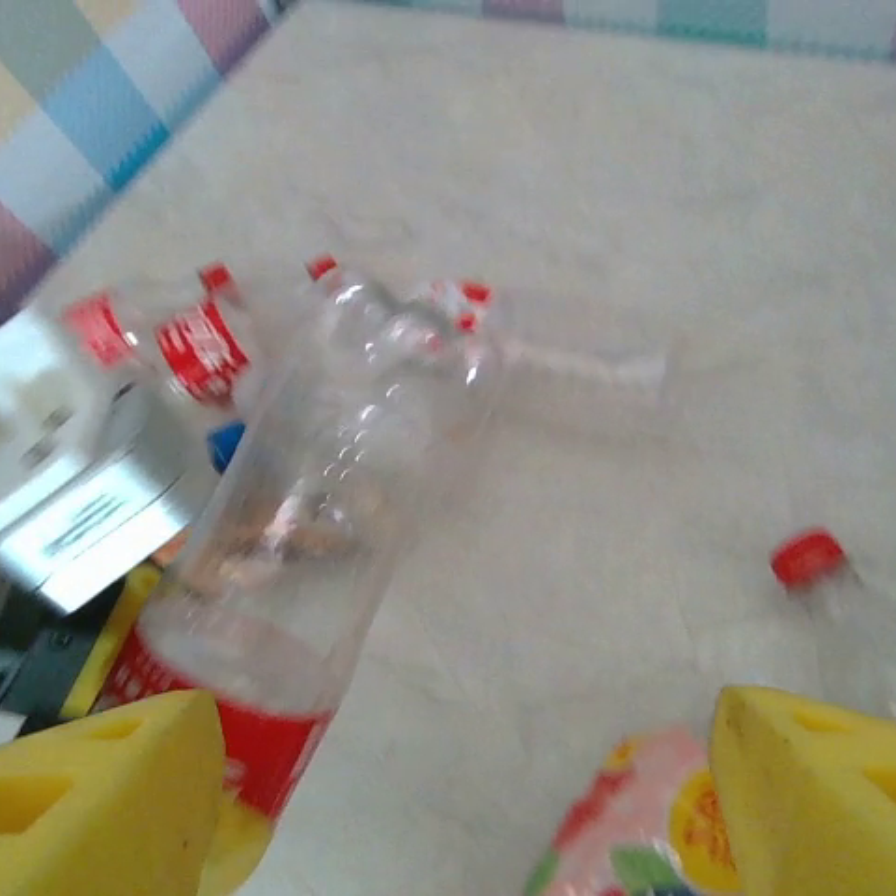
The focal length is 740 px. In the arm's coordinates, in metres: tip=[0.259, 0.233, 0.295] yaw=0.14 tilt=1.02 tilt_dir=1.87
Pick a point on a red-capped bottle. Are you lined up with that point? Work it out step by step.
Red-capped bottle: pixel (891, 654)
Where the gripper would land if lowered straight down: (611, 831)
Error right in the image ~ 0.116 m
Error up in the image ~ 0.060 m
Image right, in the arm's axes = (cos(yaw), sin(yaw)) = (cos(0.14), sin(0.14)) = (0.990, 0.140)
Image up, in the arm's axes = (-sin(yaw), cos(yaw)) = (-0.140, 0.990)
Move = error right * image right + error up * image up = 0.116 * (0.990, 0.140) + 0.060 * (-0.140, 0.990) = (0.106, 0.076) m
Goal = tip + move = (0.259, 0.233) + (0.106, 0.076) = (0.365, 0.309) m
Distance to move = sqrt(0.106**2 + 0.076**2) = 0.130 m
Lined up (within 0.02 m)? 0.130 >= 0.02, so no
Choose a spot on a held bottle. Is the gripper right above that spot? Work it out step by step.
Held bottle: pixel (305, 525)
Where the gripper would land if lowered straight down: (611, 831)
Error right in the image ~ -0.063 m
Error up in the image ~ 0.068 m
Image right, in the arm's axes = (cos(yaw), sin(yaw)) = (cos(0.14), sin(0.14)) = (0.990, 0.140)
Image up, in the arm's axes = (-sin(yaw), cos(yaw)) = (-0.140, 0.990)
Move = error right * image right + error up * image up = -0.063 * (0.990, 0.140) + 0.068 * (-0.140, 0.990) = (-0.072, 0.059) m
Goal = tip + move = (0.259, 0.233) + (-0.072, 0.059) = (0.187, 0.292) m
Distance to move = sqrt((-0.072)**2 + 0.059**2) = 0.093 m
Lined up (within 0.02 m)? 0.093 >= 0.02, so no
